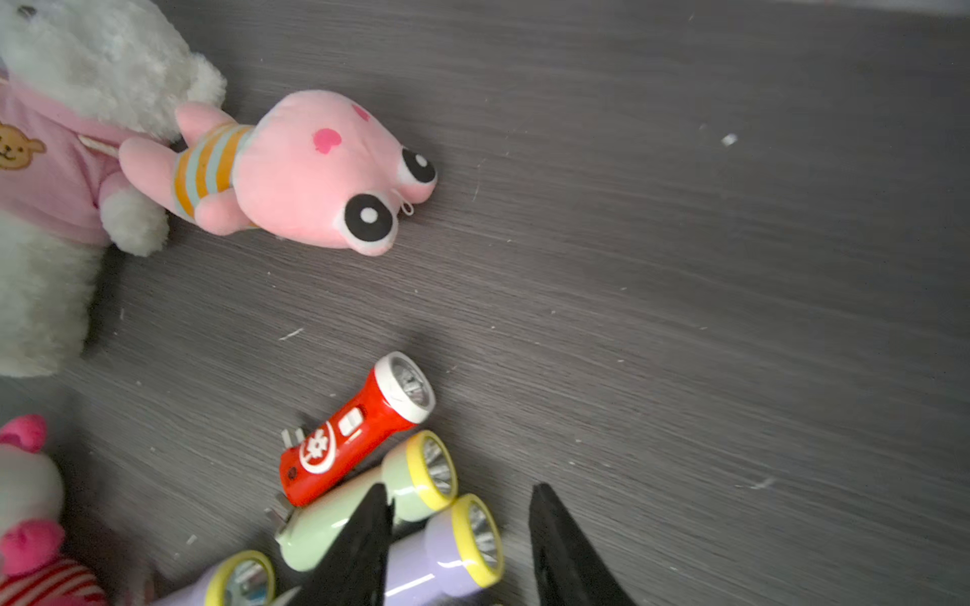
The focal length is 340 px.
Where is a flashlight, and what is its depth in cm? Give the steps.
Location: (392, 405)
Edge pixels: (280, 478), (423, 374)
Apparent size = √((423 − 280)² + (478 − 374)²) = 177 px
True size ≈ 12.0 cm
Distance from the camera = focal length × true size / apparent size = 340 × 12.0 / 177 = 23.1 cm
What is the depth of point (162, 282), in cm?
32.0
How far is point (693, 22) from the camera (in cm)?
25.4
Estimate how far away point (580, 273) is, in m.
0.24
